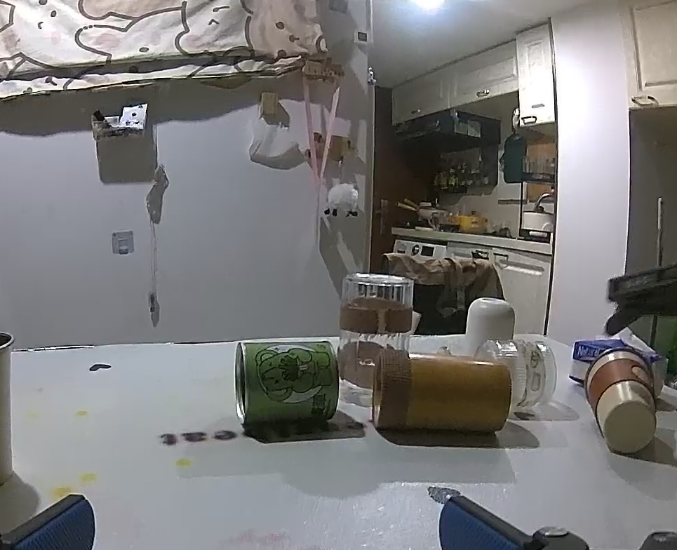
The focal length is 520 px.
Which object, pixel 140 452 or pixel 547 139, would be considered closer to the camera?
pixel 140 452

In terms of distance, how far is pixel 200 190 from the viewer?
1.276 m

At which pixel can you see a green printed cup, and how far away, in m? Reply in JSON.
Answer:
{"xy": [286, 382], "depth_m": 0.424}

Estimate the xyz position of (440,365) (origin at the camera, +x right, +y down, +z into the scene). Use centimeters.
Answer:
(8.8, 7.6, 44.2)

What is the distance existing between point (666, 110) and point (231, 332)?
1.648m

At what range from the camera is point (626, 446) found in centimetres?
41.2

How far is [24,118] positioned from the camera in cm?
109.7

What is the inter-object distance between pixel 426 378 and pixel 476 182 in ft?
10.270

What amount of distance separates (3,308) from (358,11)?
48.84 inches

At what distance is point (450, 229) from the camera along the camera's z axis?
310.5cm

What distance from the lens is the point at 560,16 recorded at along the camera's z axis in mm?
1951

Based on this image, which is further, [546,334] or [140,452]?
[546,334]

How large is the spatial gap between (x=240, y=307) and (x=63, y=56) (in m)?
0.798

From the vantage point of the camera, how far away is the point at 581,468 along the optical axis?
0.387 m

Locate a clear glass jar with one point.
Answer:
(525,370)

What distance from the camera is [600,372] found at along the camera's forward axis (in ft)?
1.567

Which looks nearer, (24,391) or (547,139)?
(24,391)

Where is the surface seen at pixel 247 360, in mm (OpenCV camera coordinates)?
(-75, 71, 425)

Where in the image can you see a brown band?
(375, 323)

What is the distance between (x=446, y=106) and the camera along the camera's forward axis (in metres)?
2.983

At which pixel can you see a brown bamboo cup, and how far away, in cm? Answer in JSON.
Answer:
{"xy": [440, 394], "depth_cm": 42.9}
